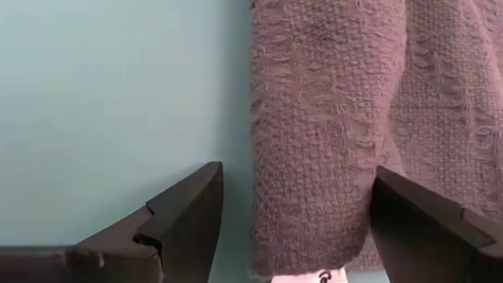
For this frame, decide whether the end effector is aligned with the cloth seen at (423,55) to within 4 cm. No.
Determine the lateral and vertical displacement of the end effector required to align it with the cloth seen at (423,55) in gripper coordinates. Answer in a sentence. To line the gripper up with the cloth seen at (423,55) in its own frame, it should move 0.052 m right and 0.033 m up.
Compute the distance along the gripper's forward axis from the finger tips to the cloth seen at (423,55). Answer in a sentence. Only counting the approach direction, the cloth seen at (423,55) is forward of the fingertip plane by 0.034 m.
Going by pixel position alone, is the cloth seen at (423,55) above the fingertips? Yes.
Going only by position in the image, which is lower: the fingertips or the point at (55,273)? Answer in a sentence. In the image, the point at (55,273) appears lower than the fingertips.
